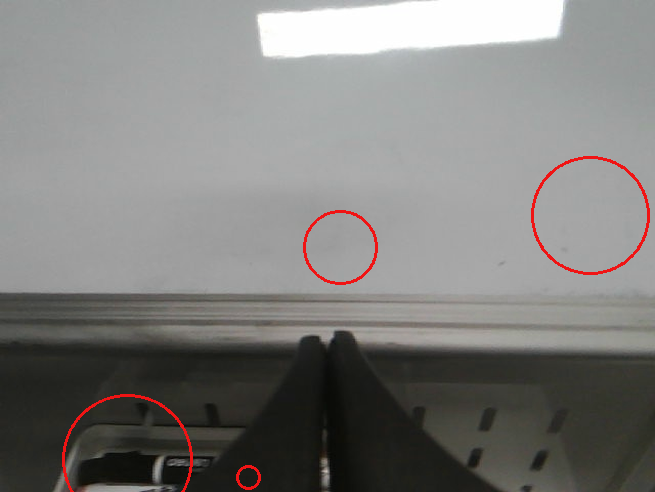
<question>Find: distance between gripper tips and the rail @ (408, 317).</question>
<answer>Looks like 7.0 cm.</answer>
